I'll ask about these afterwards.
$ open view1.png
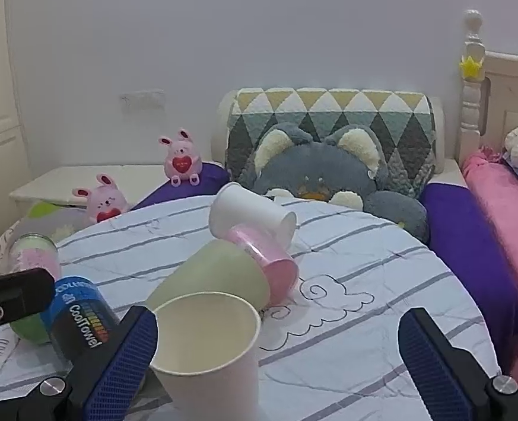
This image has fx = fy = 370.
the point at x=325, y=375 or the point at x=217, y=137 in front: The point at x=325, y=375.
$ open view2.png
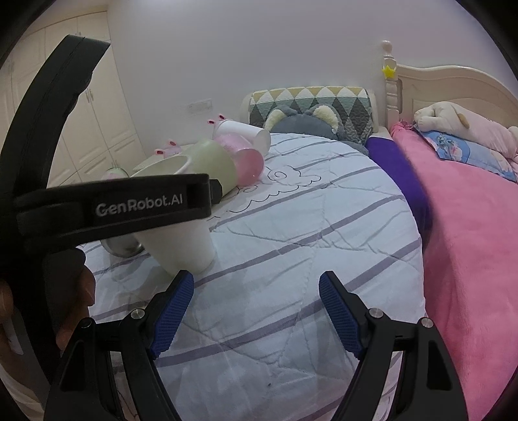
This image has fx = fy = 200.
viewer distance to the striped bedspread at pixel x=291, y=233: 6.8 inches.
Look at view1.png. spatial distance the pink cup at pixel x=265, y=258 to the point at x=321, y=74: 40.0 inches.
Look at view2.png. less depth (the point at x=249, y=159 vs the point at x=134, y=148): The point at x=249, y=159.
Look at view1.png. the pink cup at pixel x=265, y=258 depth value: 12.5 inches.
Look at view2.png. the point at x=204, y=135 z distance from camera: 56.3 inches.
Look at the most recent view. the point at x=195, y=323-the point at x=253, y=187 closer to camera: The point at x=195, y=323.
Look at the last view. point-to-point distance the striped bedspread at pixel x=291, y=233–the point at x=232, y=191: 4.5 inches.
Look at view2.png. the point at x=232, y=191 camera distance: 10.1 inches.
